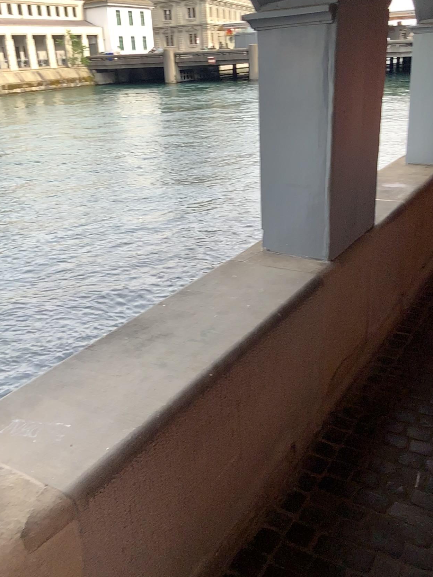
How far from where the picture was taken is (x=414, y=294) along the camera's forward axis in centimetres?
318

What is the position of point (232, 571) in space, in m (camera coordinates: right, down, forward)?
(0.05, 0.88, 1.74)

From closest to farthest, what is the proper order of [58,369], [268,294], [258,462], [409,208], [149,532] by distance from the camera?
[149,532] → [58,369] → [258,462] → [268,294] → [409,208]

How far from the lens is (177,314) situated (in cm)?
185

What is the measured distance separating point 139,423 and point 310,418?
1029 mm

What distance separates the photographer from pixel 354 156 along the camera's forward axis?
2.20 metres

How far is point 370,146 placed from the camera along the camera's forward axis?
2.26 m

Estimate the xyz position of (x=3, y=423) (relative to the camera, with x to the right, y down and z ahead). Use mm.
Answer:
(-505, 322, 1329)

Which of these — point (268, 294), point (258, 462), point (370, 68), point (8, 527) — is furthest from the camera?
point (370, 68)

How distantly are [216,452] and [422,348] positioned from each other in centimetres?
175

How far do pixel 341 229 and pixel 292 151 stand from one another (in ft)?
1.23

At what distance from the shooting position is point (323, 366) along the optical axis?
2179 mm

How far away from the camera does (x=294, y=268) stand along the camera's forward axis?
2.18 meters

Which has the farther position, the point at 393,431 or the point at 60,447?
the point at 393,431

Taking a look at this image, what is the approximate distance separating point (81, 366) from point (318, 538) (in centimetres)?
96

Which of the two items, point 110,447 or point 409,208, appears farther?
point 409,208

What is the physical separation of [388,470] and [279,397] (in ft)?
1.97

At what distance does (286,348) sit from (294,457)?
49 centimetres

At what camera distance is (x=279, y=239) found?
236cm

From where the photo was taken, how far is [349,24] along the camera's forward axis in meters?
1.96

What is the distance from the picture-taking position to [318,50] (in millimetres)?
1995

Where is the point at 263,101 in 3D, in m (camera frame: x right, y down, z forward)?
(0.19, -0.76, 2.24)

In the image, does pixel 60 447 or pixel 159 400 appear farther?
pixel 159 400
